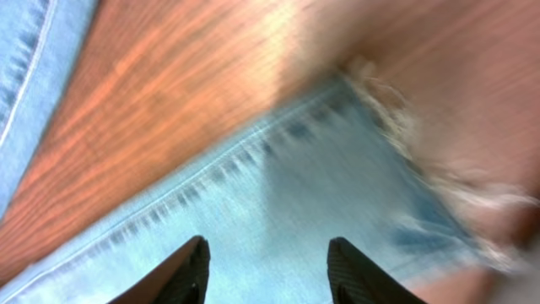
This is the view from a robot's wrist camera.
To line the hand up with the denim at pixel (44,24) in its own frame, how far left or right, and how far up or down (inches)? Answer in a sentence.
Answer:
To center the denim at pixel (44,24) on the tool axis, the gripper moves 4.9 in left and 2.8 in up.
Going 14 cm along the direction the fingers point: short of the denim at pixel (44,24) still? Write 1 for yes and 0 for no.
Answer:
0
